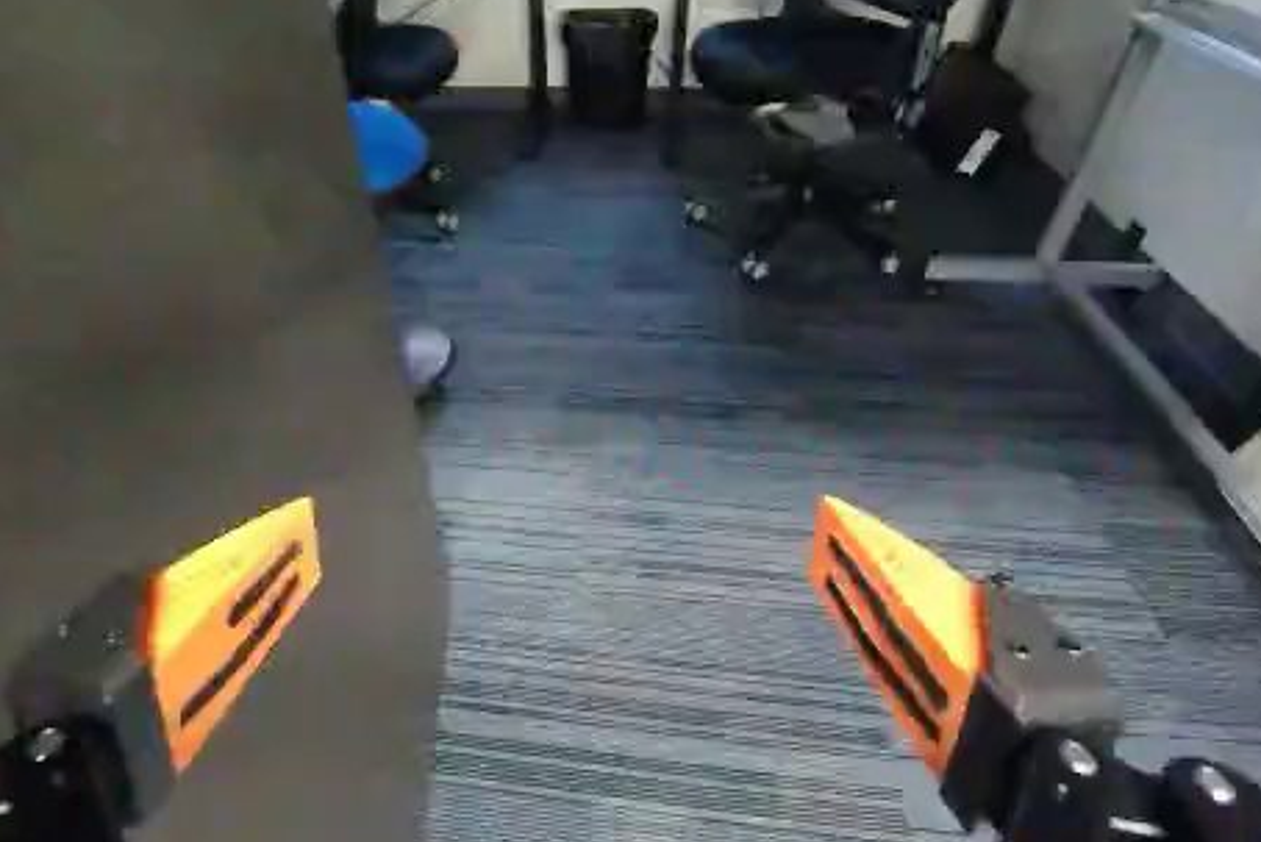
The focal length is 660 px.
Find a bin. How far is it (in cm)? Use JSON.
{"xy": [609, 65], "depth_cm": 255.8}
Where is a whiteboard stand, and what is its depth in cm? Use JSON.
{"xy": [1154, 382], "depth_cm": 126.9}
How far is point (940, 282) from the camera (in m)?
1.735
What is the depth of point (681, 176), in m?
2.318
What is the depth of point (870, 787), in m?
0.856
